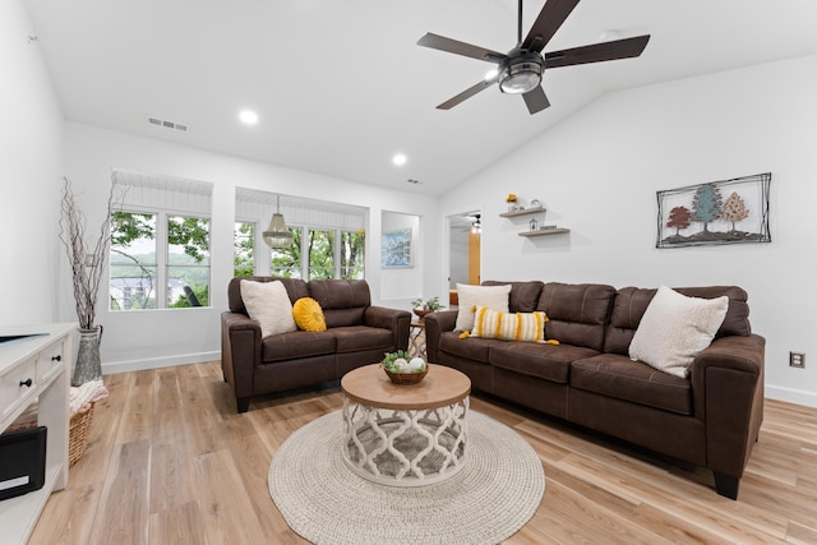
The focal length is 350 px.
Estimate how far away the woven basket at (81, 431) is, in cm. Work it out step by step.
Opposite edges: (82, 410), (72, 466)
Physical span ≈ 30.5 cm
Apparent span = sqrt((82 - 72)^2 + (466 - 410)^2) = 57 px
Distance = focal length * physical span / apparent span = 350 * 30.5 / 57 = 187.3 cm
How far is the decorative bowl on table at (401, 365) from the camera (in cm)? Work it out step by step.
Opposite edges: (382, 366), (428, 366)
Physical span ≈ 25.9 cm
Apparent span = 428 - 382 = 46 px
Distance = focal length * physical span / apparent span = 350 * 25.9 / 46 = 197.1 cm
